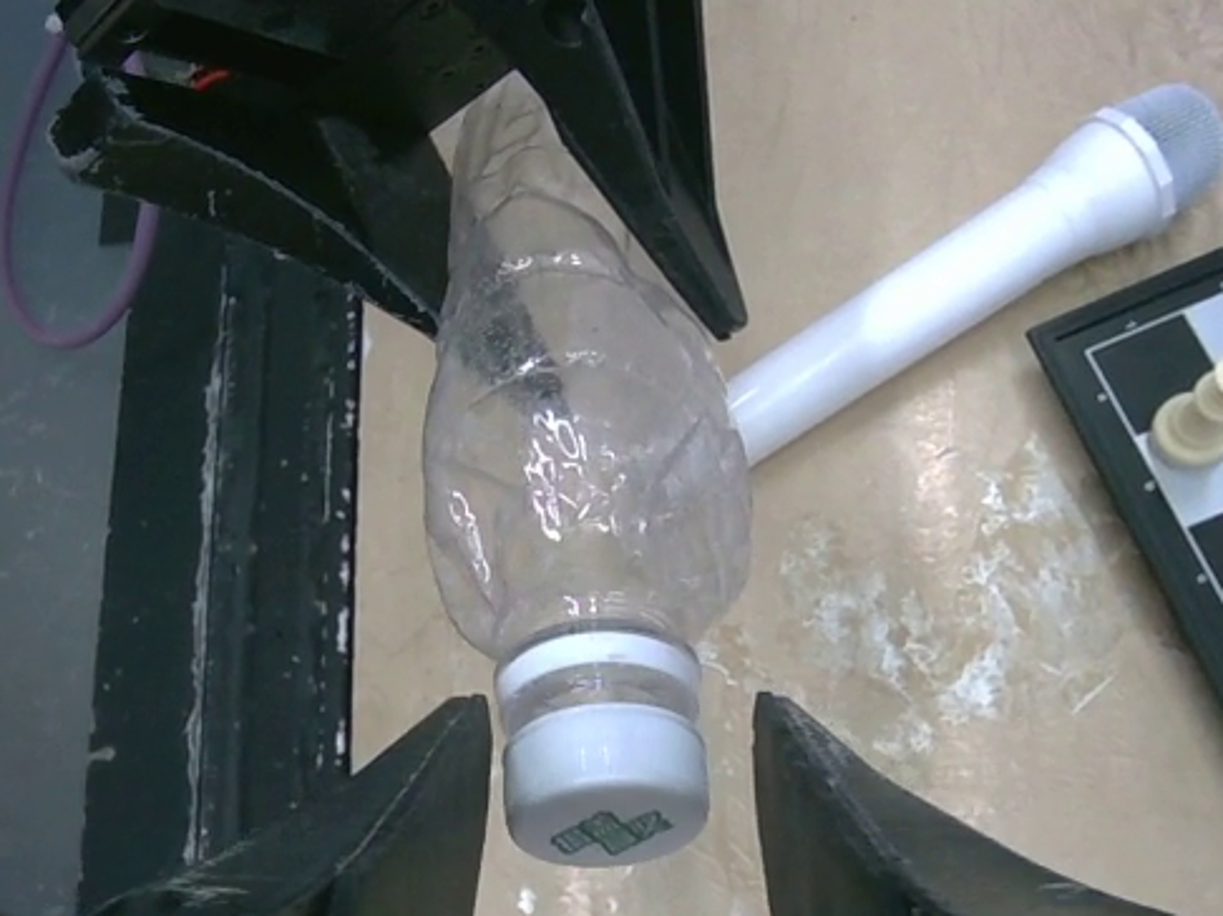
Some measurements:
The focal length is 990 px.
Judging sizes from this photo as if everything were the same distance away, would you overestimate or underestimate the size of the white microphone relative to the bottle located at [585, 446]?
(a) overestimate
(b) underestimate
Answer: b
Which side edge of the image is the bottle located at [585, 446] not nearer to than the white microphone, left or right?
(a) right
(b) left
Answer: a
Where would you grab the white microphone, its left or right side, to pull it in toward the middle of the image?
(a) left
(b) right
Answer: a
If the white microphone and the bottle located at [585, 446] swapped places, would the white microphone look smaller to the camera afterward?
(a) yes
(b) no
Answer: b
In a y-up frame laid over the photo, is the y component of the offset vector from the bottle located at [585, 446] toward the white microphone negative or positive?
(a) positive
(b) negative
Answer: a
